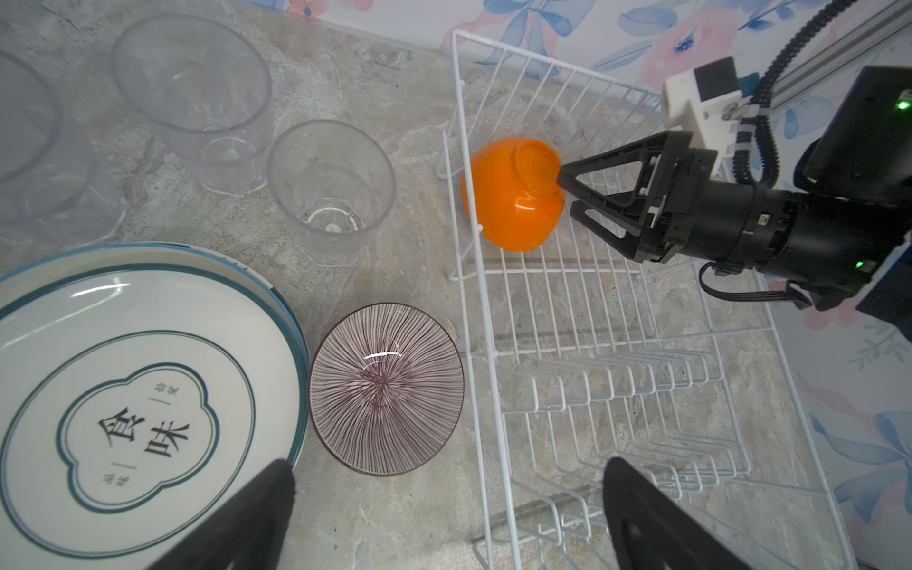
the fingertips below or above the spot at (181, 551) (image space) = above
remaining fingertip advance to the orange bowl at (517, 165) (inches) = 9.7
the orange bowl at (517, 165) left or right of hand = right
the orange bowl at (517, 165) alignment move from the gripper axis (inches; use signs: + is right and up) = (2.6, 2.2)
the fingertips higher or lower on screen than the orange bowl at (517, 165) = lower
